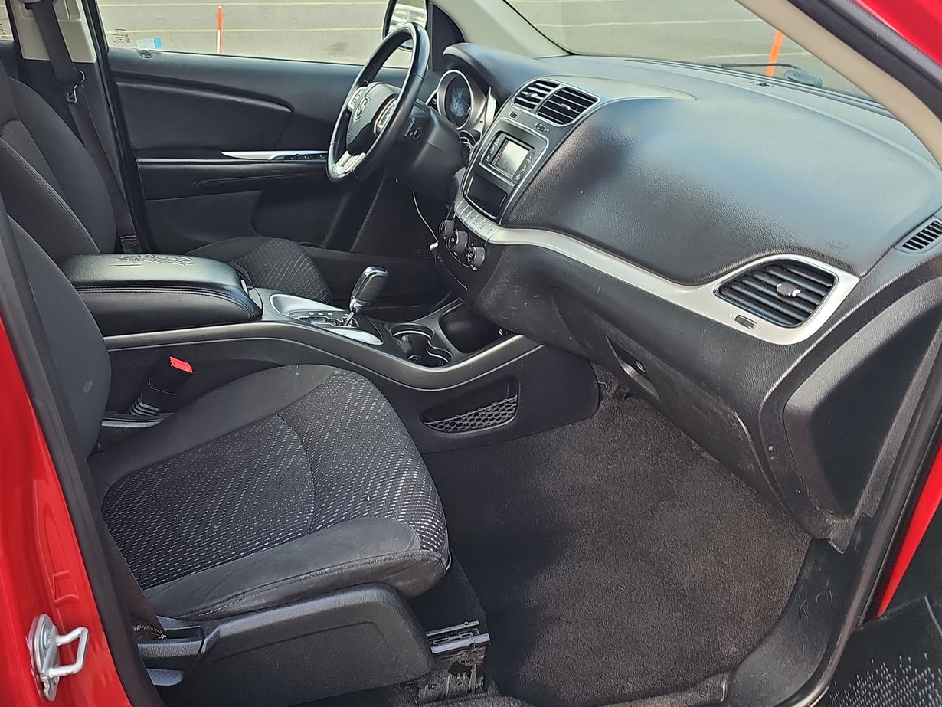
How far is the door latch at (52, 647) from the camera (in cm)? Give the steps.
Edges: (47, 614), (47, 700)
Real size ≈ 7.5 cm
Size in pixels = 700 − 614 = 86 px
Focal length ≈ 810 px
Distance from the camera = focal length × real size ÷ size in pixels = 810 × 7.5 ÷ 86 = 70.6 cm
